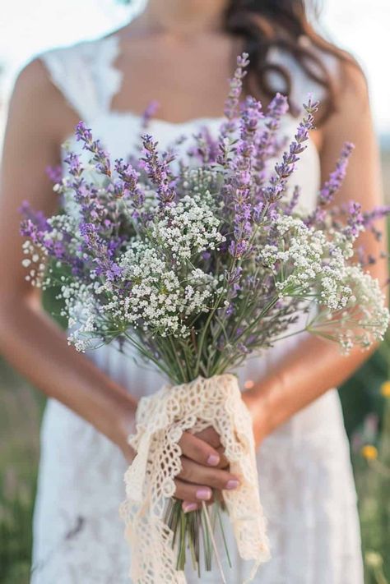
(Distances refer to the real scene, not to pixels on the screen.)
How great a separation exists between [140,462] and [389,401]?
2.51 m

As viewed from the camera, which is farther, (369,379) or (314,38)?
(369,379)

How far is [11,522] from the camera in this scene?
10.5 feet

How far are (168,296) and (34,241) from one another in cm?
30

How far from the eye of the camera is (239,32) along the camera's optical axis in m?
2.19

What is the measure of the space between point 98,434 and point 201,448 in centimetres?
65

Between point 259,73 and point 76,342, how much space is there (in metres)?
1.22

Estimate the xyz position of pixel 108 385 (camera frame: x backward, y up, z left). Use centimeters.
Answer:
(-167, -22, 20)

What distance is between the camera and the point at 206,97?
2061 millimetres

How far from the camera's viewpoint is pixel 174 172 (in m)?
1.58

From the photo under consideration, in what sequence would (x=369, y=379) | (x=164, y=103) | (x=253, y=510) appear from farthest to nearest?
1. (x=369, y=379)
2. (x=164, y=103)
3. (x=253, y=510)

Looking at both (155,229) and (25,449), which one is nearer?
(155,229)

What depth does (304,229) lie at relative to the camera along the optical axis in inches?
43.3

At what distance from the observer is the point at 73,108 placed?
1990 mm

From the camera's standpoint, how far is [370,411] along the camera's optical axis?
4469 mm

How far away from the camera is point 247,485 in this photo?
4.42 ft

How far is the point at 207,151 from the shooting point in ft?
4.32

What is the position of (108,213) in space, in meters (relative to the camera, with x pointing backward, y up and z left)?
(-1.29, 0.14, 0.16)

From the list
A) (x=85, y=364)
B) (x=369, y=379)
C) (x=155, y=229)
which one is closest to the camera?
(x=155, y=229)

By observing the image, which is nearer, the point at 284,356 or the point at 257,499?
the point at 257,499

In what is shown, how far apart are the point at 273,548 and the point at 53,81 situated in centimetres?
139

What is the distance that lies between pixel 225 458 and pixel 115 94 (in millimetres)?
1154

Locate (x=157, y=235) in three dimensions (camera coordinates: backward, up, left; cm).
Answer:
(-108, 9, 6)
